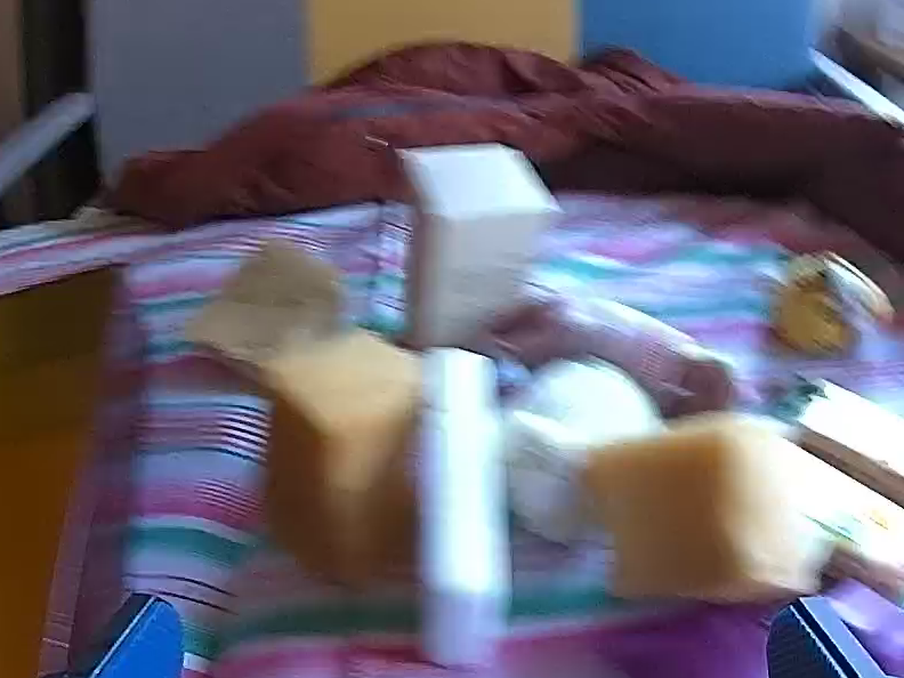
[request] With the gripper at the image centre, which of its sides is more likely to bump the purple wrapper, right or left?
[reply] right
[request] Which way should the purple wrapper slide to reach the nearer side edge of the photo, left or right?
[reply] right
